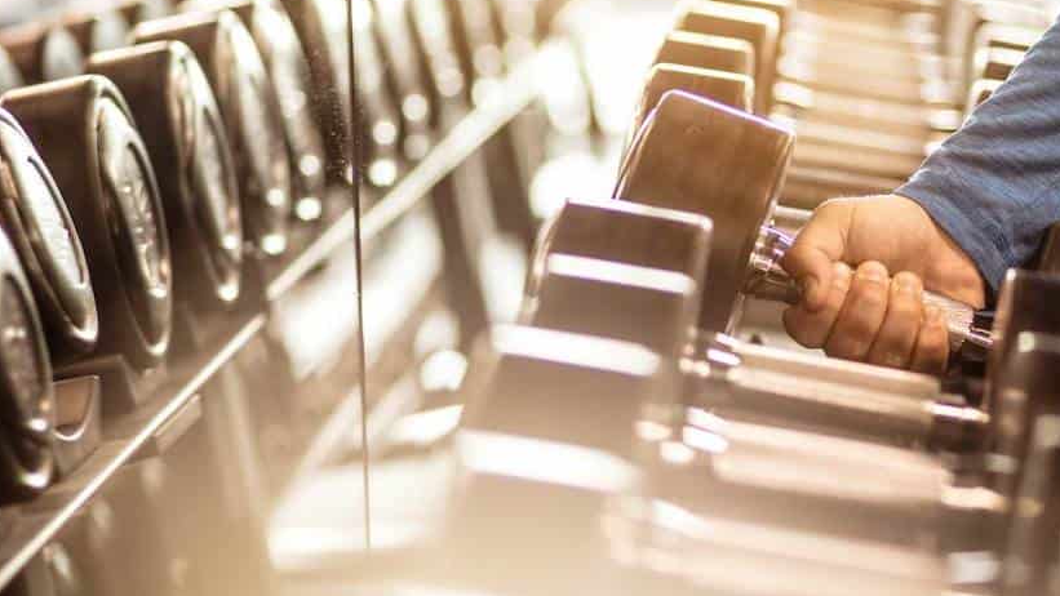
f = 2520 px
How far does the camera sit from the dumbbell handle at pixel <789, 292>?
1.31 metres.
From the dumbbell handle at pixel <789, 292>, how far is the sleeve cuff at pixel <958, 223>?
0.10 metres.
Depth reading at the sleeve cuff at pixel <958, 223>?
1.32 metres.
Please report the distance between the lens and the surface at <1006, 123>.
1.33 metres.
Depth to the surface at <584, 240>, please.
1.15 metres.
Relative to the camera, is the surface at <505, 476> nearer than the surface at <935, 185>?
Yes.
